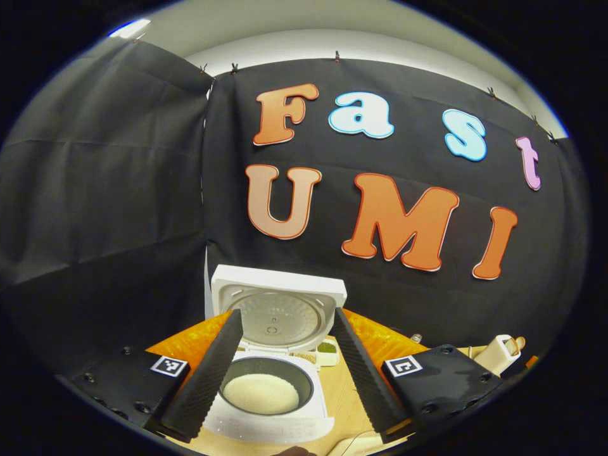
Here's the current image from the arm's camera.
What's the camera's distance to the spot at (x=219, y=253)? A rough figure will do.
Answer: 0.94 metres or so.
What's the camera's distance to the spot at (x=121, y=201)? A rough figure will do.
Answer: 0.44 metres or so.
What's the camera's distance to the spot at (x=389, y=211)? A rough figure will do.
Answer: 0.59 metres or so.
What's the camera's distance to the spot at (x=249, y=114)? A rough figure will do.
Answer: 0.76 metres or so.
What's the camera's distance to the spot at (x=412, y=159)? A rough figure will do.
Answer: 0.55 metres or so.
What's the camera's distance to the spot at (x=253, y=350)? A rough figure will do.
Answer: 0.39 metres or so.
